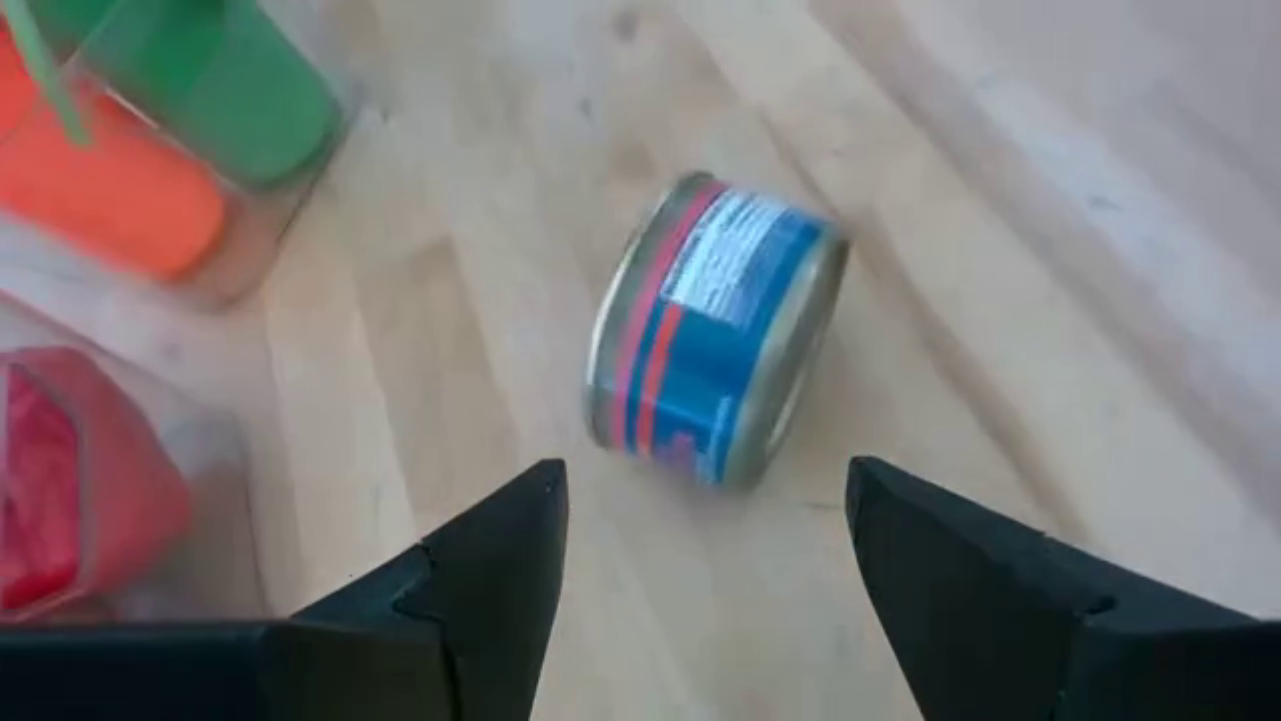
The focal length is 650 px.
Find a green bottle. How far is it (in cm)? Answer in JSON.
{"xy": [197, 59], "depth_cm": 25.7}
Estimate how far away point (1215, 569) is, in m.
0.166
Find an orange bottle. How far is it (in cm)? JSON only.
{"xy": [123, 193], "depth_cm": 27.4}
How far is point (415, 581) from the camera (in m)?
0.065
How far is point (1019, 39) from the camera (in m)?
0.248
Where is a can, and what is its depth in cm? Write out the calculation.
Pixel: (717, 303)
Edges: (657, 460), (762, 194)
Apparent span = sqrt((762 - 657)**2 + (460 - 194)**2) = 286 px
Actual span ~ 7.6 cm
Depth = focal length * actual span / apparent span = 650 * 7.6 / 286 = 17.3 cm
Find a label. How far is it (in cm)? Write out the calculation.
Pixel: (735, 247)
Edges: (652, 456), (757, 194)
Apparent span = sqrt((757 - 652)**2 + (456 - 194)**2) = 282 px
Actual span ~ 7.5 cm
Depth = focal length * actual span / apparent span = 650 * 7.5 / 282 = 17.3 cm
